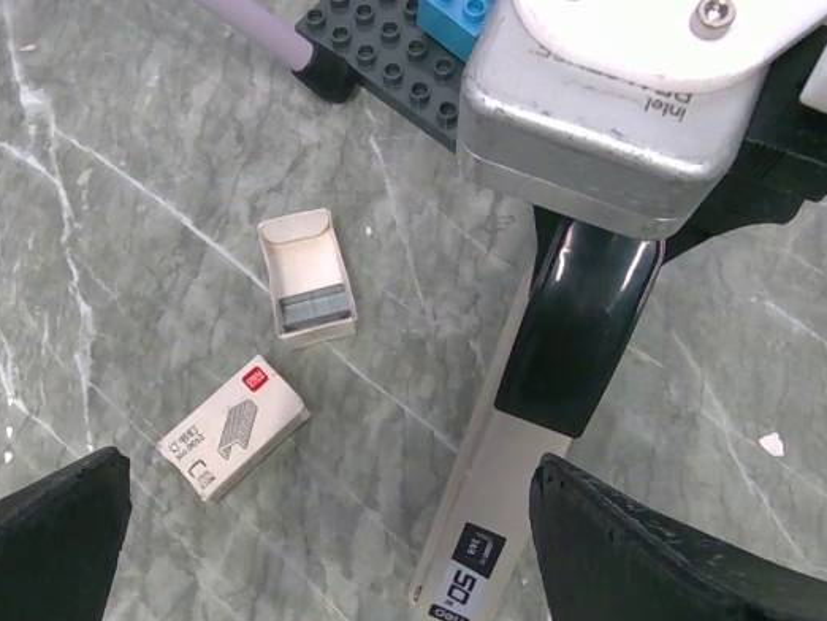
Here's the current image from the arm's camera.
For a two-finger grasp, how wide is the white staple-box sleeve? Answer in a sentence.
Answer: It's about 1.2 in across.
Longest side of the white staple-box sleeve — how long? Tell me briefly.
Answer: Looks like 2.1 in.
Depth reading at the black studded baseplate? Answer in a sentence.
Answer: It's roughly 12.2 in from the lens.
Which one is farther, camera-wise: the staples or the stapler? Answer in a sentence.
Answer: That would be the staples.
